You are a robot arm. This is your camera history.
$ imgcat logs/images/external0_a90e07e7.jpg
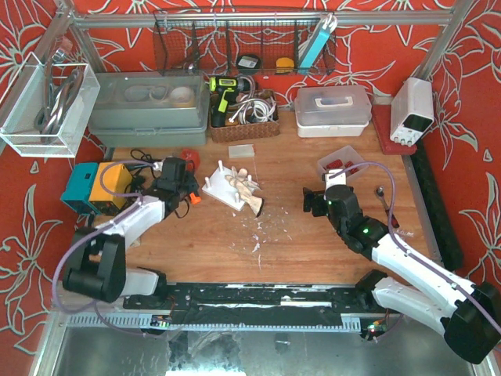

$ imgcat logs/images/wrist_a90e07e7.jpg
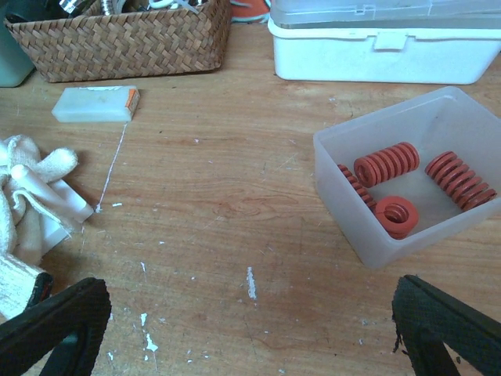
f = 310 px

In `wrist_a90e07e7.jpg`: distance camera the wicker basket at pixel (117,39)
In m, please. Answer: 0.370
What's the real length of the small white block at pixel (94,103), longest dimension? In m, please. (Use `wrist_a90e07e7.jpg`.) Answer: 0.100
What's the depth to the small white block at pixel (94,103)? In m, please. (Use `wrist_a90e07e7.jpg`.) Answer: 0.373
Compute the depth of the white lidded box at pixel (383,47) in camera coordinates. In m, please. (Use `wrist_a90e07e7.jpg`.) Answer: 0.336
